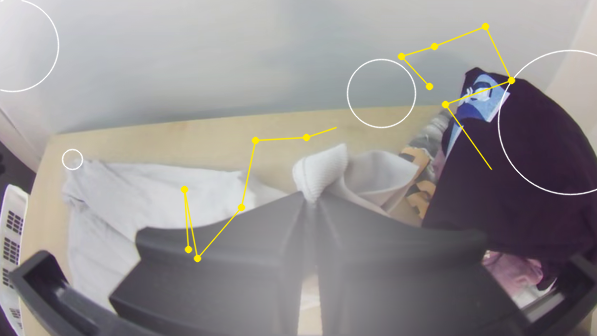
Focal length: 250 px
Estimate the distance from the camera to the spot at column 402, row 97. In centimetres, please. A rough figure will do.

42 centimetres

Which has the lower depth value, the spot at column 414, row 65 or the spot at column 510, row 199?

the spot at column 510, row 199

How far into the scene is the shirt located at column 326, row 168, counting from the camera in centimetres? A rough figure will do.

10 centimetres

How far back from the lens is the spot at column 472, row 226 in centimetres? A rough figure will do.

15 centimetres

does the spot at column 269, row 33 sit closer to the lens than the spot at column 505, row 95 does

no

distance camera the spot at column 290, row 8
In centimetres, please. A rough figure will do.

28 centimetres

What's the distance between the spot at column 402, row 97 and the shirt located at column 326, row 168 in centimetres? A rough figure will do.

39 centimetres

